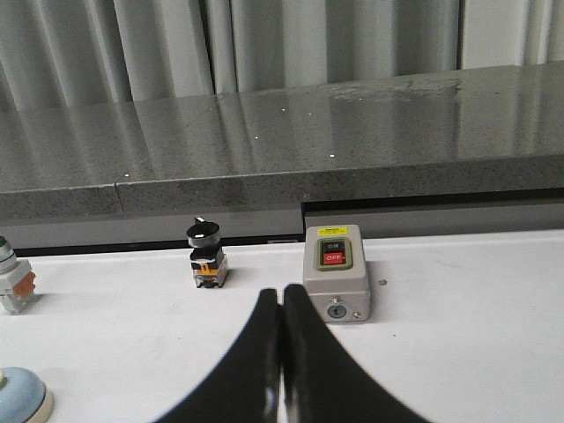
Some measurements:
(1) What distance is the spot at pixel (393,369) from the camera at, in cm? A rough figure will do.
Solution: 34 centimetres
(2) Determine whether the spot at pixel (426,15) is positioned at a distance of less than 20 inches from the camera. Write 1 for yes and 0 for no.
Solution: 0
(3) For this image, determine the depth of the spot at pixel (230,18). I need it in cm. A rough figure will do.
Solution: 102 centimetres
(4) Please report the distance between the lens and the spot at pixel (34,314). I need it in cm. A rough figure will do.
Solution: 46 centimetres
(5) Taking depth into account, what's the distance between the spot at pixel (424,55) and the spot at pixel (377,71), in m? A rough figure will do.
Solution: 0.11 metres
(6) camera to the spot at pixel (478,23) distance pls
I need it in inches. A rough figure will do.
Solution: 38 inches
